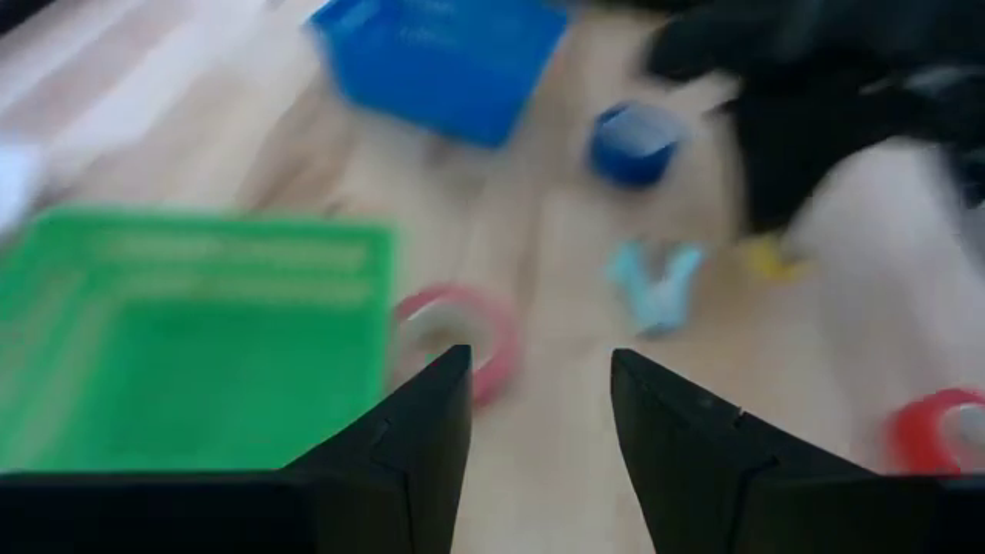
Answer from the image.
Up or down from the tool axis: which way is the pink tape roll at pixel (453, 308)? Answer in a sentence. Move the gripper down.
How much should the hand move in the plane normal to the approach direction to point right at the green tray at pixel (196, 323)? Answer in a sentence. Shift 6.4in left and 2.0in down.
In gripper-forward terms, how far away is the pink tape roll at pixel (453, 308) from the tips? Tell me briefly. Approx. 5.3in.
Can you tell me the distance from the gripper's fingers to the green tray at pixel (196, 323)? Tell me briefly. About 8.4in from the green tray at pixel (196, 323).
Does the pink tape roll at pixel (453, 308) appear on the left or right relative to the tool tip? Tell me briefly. Left, judging by the image.
